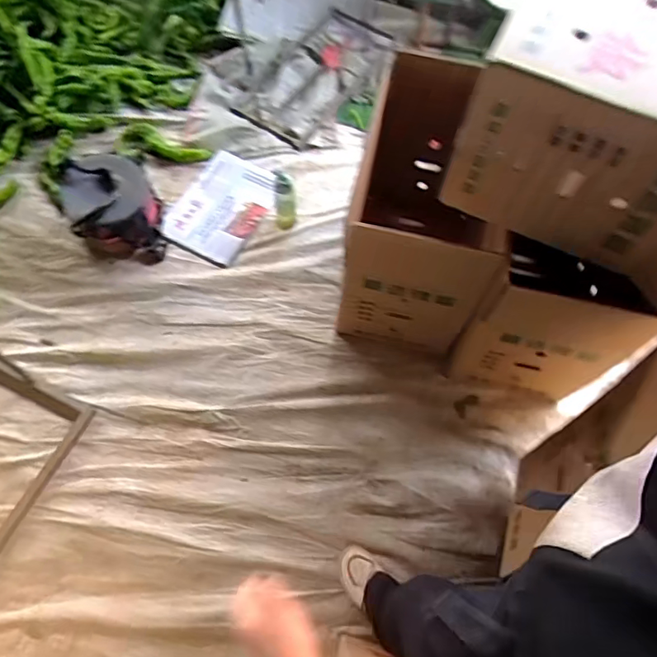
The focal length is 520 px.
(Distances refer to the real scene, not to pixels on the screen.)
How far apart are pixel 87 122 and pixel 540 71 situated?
1.669 metres

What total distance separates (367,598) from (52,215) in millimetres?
1542

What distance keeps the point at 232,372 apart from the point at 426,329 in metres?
0.569

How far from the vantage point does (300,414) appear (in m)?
1.450

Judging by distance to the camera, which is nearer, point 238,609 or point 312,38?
point 238,609

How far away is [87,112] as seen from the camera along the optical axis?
1956 millimetres

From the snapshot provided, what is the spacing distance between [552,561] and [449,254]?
0.846 meters

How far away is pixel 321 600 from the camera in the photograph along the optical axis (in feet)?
4.113

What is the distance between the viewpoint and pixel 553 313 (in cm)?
104.5

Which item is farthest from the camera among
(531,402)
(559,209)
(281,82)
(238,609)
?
(281,82)

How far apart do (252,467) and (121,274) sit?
75.0 cm

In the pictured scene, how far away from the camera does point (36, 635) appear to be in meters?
1.222

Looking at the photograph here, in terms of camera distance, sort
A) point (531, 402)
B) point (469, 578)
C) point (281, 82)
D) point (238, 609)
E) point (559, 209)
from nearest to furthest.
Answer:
point (238, 609) → point (559, 209) → point (469, 578) → point (531, 402) → point (281, 82)

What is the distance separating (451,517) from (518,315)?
59.3cm

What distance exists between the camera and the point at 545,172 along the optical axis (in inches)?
35.66

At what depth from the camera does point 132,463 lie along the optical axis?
1.395 meters

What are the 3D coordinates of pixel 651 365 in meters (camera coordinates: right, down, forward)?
(0.626, 0.071, 1.000)

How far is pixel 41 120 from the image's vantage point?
73.10 inches

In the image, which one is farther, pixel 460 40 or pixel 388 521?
pixel 460 40

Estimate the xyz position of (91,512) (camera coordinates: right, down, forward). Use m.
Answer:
(-0.615, 0.476, 1.336)

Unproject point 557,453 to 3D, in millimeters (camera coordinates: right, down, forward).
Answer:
(528, 288, 1190)

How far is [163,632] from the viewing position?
1.233 metres
